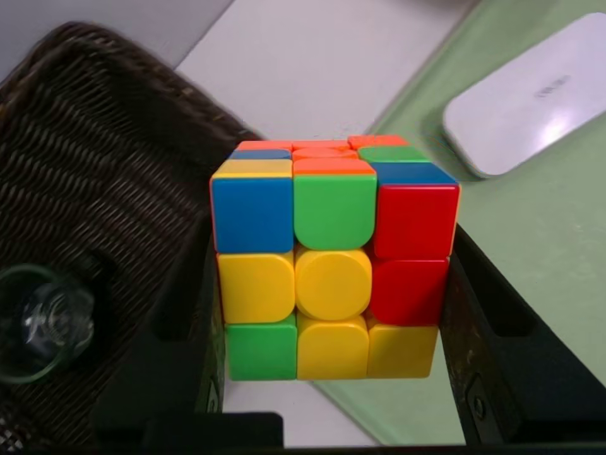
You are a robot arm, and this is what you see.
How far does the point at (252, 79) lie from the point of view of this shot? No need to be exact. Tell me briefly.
Roughly 33 centimetres from the viewpoint.
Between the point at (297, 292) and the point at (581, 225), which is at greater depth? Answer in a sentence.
The point at (581, 225) is more distant.
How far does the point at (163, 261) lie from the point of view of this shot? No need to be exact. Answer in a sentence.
I'd say 31 centimetres.
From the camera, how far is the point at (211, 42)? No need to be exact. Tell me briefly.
34 centimetres.
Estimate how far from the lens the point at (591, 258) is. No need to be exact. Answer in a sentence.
I'd say 28 centimetres.
